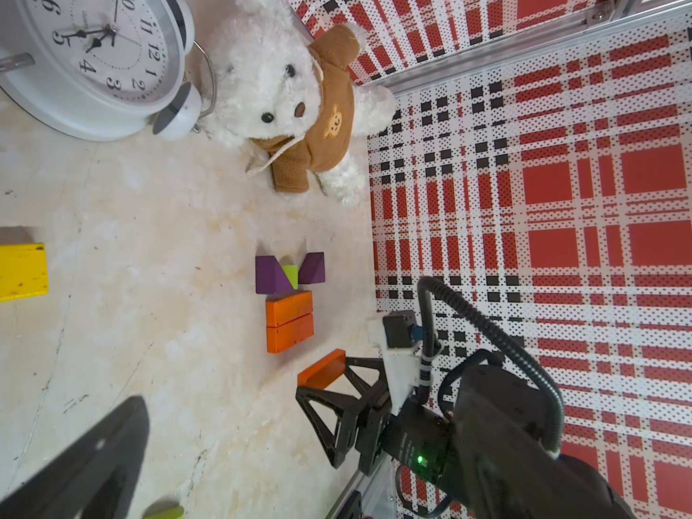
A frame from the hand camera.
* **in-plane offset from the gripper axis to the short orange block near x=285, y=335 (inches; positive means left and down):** [0.7, 7.7]
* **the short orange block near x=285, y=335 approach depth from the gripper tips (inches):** 9.3
